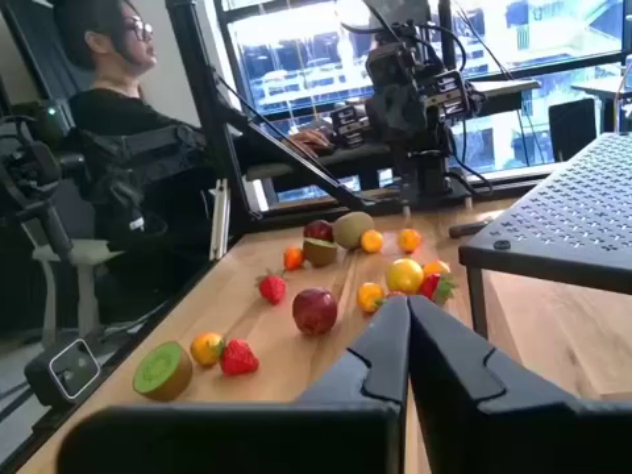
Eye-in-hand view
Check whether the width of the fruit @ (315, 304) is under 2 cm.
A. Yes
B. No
B.
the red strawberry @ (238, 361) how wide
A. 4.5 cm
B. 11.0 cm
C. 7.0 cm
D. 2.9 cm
D.
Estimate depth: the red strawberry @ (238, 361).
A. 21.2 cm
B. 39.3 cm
B.
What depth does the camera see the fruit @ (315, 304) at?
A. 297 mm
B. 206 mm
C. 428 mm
C.
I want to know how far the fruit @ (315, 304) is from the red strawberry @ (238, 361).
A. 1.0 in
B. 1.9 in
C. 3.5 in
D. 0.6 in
C.
